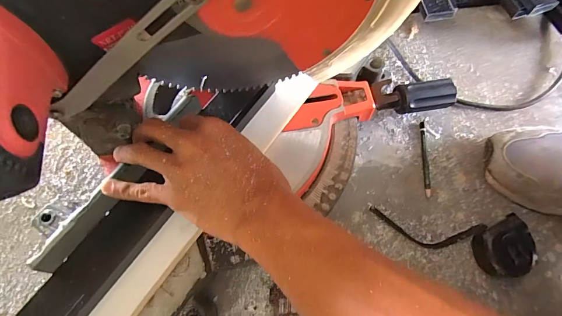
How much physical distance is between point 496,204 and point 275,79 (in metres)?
0.33

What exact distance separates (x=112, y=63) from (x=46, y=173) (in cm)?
27.3

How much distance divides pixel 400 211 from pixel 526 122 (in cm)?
23.9

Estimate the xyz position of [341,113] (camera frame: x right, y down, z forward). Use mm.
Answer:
(73, -53, 397)

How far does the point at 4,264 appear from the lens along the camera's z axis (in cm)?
39.2

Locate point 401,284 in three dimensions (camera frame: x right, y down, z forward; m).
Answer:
(0.058, 0.061, 0.160)

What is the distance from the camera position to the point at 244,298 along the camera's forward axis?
0.39 m

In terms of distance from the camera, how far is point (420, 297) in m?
0.15

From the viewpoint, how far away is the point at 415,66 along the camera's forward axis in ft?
1.67

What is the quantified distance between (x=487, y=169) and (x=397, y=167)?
0.350 feet

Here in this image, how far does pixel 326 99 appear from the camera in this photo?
1.331 feet

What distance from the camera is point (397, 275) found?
0.543ft

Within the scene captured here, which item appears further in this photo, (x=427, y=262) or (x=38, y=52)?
(x=427, y=262)

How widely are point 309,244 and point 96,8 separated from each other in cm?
20.7

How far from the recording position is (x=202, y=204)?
252 mm

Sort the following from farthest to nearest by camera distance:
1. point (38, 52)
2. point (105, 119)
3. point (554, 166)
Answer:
point (554, 166) → point (105, 119) → point (38, 52)

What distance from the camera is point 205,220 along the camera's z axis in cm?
25.5

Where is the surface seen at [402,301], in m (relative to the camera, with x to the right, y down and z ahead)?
(0.055, 0.065, 0.152)

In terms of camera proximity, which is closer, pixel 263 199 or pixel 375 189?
pixel 263 199

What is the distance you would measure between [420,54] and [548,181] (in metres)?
0.25

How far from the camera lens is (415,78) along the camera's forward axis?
500mm

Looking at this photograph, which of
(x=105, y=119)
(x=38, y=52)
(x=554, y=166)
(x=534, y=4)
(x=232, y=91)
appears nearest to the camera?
(x=38, y=52)

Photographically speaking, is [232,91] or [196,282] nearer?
[196,282]
